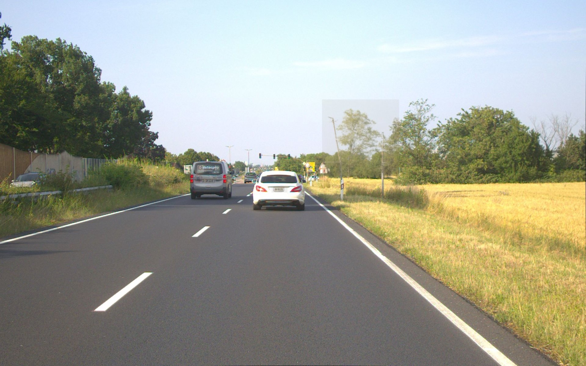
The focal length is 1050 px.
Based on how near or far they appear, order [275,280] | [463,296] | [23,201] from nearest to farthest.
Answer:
[463,296] → [275,280] → [23,201]

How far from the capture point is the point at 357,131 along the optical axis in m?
61.2

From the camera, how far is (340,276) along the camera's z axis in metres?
14.8

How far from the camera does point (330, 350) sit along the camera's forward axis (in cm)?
879

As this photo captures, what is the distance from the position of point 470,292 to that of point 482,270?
133 inches

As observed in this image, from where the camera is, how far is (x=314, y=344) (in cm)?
913

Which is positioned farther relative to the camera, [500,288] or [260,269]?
[260,269]

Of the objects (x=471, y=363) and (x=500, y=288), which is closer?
(x=471, y=363)

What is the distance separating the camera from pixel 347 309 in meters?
11.3

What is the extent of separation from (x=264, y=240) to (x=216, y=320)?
37.5 ft

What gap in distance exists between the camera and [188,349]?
8.79 m

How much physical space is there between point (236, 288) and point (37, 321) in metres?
3.38

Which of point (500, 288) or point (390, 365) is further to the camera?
point (500, 288)

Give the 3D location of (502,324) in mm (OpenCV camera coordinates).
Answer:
(2118, 1448, 10473)

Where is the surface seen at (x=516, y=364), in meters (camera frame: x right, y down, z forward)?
(1.78, 1.45, 8.24)

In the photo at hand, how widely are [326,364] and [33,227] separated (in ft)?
63.1

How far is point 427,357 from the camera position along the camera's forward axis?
850cm

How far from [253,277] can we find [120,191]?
1298 inches

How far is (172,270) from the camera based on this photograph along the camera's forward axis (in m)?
15.5

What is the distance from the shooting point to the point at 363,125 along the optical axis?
61.2 meters

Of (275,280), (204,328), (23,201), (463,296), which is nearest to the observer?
(204,328)

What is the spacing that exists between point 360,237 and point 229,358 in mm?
14927

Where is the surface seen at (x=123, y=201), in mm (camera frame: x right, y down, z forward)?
(-6500, 852, 40642)
